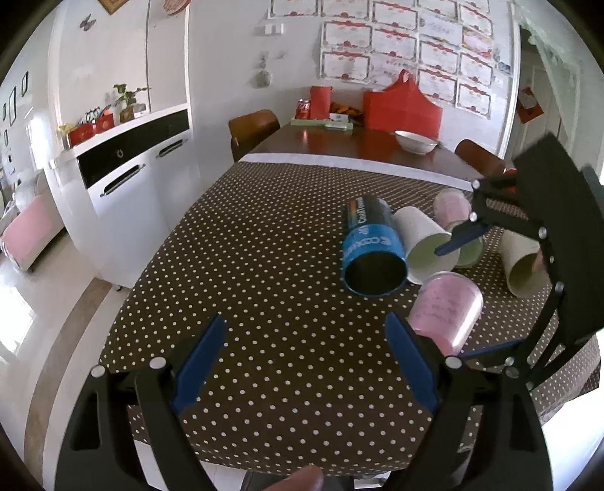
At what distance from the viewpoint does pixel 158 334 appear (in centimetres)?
18.8

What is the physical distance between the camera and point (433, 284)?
16.8 centimetres

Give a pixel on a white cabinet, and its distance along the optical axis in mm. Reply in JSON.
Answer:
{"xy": [125, 181], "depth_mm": 813}

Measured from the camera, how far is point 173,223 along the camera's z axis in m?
1.301

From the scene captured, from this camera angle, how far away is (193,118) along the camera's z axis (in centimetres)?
123.7

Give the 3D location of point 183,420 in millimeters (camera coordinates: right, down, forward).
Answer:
(-96, 133, 131)

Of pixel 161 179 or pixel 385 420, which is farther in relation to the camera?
pixel 161 179

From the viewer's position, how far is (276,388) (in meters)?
0.164

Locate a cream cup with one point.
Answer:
[524,268]

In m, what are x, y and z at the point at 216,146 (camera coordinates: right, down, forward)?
(-0.586, -0.715, 1.363)

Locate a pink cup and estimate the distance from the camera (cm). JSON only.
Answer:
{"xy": [447, 309], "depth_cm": 14.7}

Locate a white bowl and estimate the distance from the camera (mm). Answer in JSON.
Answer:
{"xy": [415, 141], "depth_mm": 691}

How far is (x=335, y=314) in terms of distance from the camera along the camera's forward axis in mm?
222

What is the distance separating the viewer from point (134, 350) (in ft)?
0.555

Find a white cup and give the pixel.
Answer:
(424, 241)

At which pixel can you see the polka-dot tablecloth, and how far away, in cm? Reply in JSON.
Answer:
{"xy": [264, 272], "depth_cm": 26.2}

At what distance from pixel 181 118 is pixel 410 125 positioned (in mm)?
1342

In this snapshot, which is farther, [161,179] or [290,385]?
[161,179]

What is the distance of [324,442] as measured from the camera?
0.422 feet

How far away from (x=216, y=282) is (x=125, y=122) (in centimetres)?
106.8

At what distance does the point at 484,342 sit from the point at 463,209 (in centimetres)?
18.3

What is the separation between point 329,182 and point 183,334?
0.384 metres

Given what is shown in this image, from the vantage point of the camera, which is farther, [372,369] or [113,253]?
[113,253]
